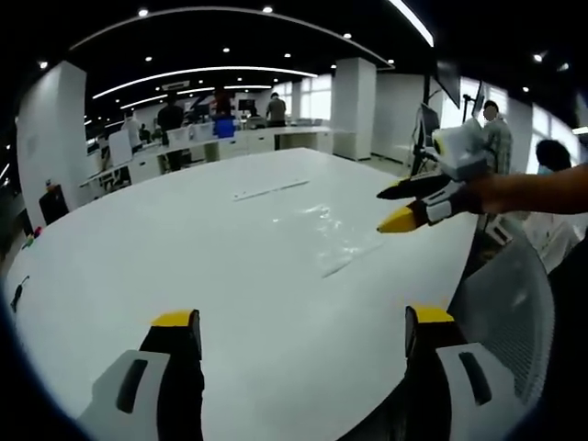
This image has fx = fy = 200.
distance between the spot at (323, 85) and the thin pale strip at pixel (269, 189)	6.20 m
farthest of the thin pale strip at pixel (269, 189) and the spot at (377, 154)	The spot at (377, 154)
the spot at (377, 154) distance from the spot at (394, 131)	0.88 m
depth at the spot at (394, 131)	4.39 m
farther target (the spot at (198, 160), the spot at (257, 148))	The spot at (198, 160)
